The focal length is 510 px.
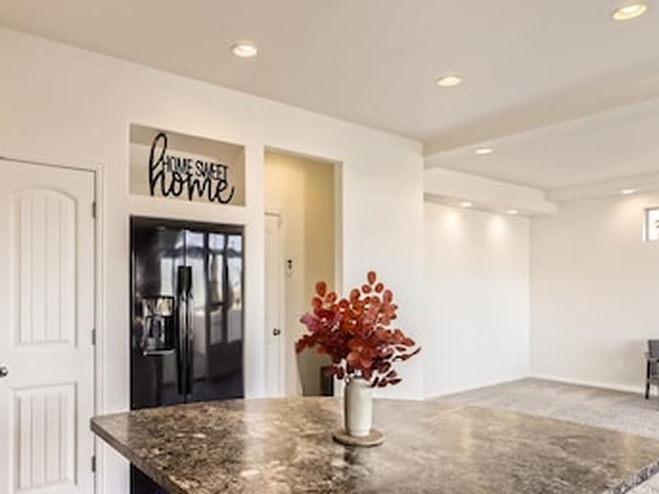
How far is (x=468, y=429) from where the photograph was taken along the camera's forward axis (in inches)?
69.3

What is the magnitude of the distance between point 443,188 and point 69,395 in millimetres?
4823

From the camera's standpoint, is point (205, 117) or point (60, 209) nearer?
point (60, 209)

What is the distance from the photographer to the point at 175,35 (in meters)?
2.85

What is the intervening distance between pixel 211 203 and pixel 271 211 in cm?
131

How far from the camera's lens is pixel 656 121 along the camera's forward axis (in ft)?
15.4

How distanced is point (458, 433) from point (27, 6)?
275 cm

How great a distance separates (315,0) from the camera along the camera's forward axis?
8.59 ft

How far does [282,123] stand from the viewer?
12.8 ft

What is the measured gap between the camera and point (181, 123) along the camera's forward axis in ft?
10.9

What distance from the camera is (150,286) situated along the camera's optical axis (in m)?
3.07

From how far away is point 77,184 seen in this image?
112 inches

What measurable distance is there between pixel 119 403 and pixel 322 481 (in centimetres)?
208

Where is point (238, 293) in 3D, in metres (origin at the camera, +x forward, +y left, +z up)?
(3.49, 0.65, -0.34)

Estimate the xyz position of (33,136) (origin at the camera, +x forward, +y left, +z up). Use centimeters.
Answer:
(270, 164, 60)

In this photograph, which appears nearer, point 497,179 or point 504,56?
point 504,56

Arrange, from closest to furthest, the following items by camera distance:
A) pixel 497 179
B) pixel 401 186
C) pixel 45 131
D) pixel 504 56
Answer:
1. pixel 45 131
2. pixel 504 56
3. pixel 401 186
4. pixel 497 179

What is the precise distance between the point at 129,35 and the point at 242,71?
75 centimetres

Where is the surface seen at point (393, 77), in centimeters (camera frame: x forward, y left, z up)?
(356, -39, 109)

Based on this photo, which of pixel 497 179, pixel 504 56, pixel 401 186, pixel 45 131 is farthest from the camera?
pixel 497 179

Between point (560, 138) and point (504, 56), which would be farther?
point (560, 138)

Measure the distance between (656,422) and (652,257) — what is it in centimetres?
257

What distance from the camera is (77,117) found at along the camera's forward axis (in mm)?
2869
